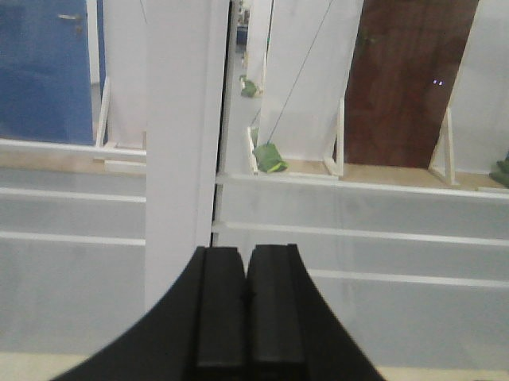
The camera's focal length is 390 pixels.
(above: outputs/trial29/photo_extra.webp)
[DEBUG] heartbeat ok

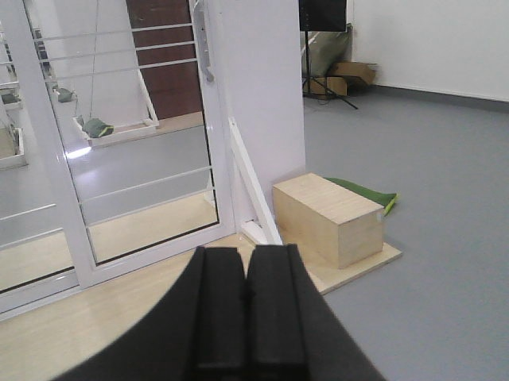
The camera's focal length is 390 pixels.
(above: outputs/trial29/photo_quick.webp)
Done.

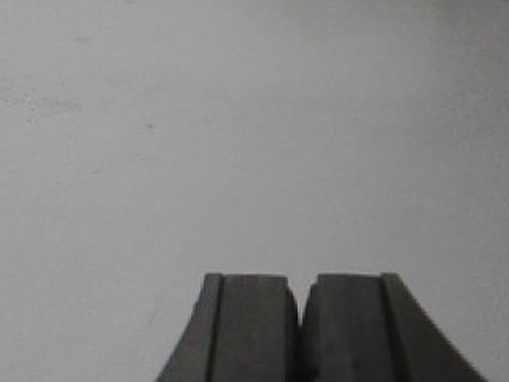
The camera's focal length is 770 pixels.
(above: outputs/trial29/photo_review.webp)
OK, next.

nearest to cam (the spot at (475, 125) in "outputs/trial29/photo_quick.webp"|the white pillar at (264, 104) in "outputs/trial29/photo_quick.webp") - the white pillar at (264, 104) in "outputs/trial29/photo_quick.webp"
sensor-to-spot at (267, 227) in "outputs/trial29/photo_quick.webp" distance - 165 cm
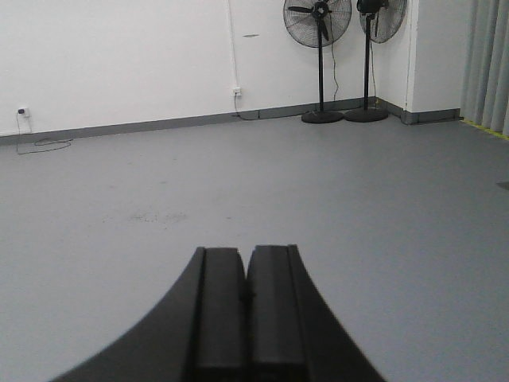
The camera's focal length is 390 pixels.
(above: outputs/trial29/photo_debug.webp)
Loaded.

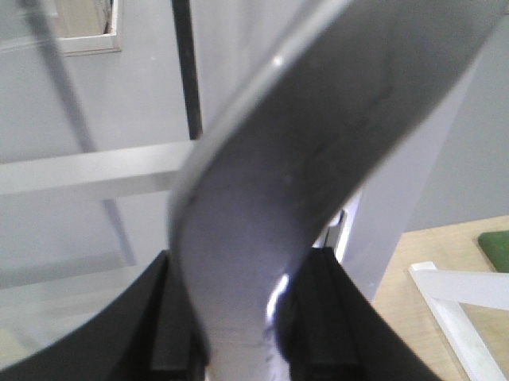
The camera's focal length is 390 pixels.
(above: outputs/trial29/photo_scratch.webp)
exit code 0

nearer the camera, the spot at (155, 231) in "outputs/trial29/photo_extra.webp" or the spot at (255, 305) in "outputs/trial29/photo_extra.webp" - the spot at (255, 305) in "outputs/trial29/photo_extra.webp"
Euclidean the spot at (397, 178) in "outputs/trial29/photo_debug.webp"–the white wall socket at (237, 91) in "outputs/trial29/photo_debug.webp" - 188 cm
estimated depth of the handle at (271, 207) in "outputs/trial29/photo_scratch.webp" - 7 cm
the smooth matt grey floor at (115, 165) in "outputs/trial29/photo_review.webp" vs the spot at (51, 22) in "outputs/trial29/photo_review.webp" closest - the smooth matt grey floor at (115, 165) in "outputs/trial29/photo_review.webp"
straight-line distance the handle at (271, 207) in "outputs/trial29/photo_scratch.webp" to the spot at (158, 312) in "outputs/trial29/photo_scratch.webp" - 4 cm
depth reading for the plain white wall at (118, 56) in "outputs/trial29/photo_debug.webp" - 355 cm
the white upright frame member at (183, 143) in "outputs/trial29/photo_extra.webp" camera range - 42 cm
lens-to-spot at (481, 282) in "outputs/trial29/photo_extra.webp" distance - 54 cm
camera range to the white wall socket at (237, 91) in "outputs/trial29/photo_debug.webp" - 371 cm
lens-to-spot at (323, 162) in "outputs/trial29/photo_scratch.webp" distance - 7 cm
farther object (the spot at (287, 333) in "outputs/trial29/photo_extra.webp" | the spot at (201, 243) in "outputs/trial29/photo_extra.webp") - the spot at (201, 243) in "outputs/trial29/photo_extra.webp"
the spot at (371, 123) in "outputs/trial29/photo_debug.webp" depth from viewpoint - 333 cm
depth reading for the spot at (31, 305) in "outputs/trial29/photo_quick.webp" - 155 cm
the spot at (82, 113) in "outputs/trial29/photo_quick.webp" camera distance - 147 cm
